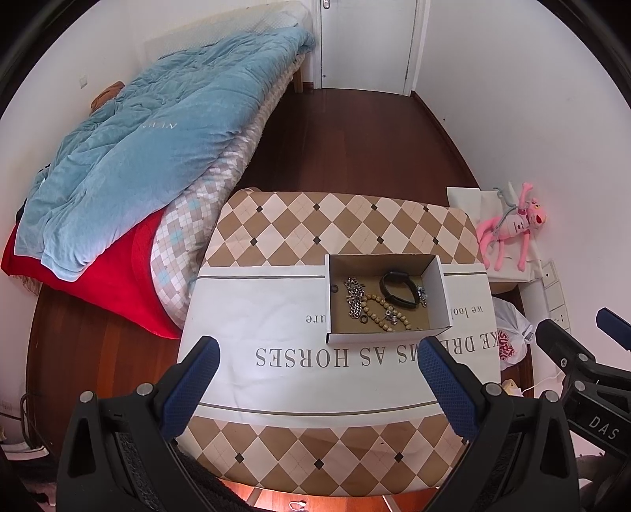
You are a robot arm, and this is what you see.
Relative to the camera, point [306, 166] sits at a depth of 124 cm.
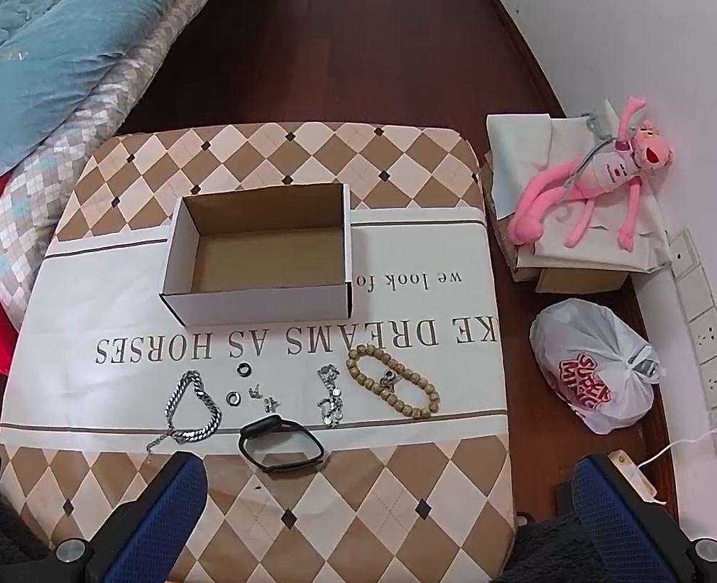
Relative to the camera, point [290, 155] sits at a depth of 56 cm.
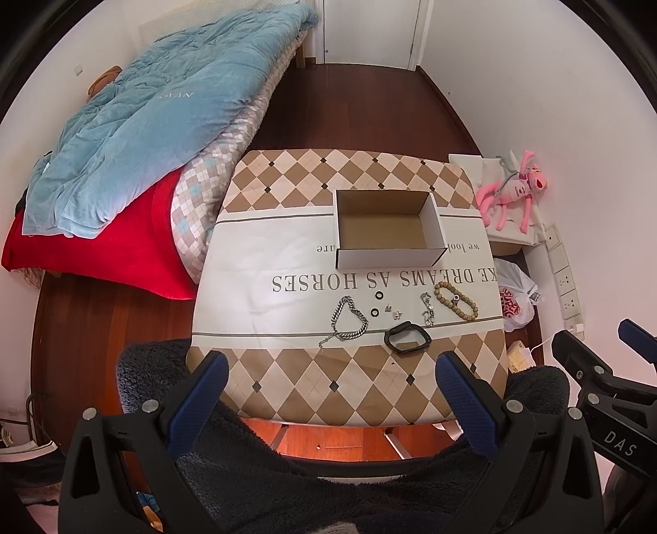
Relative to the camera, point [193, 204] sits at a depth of 47 cm.
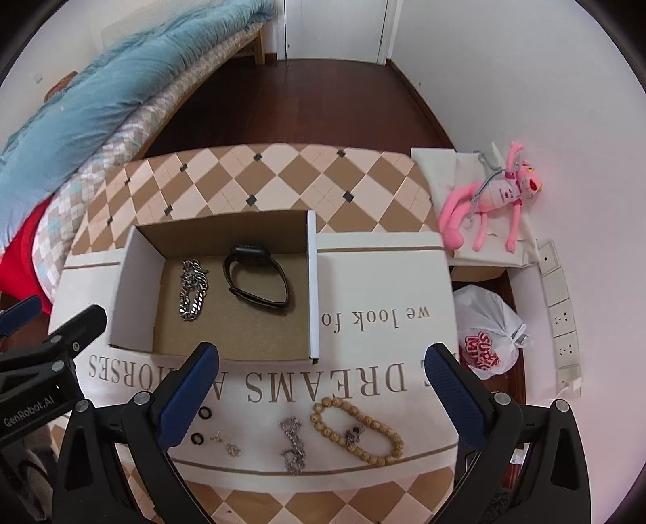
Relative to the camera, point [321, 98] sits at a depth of 119 cm.
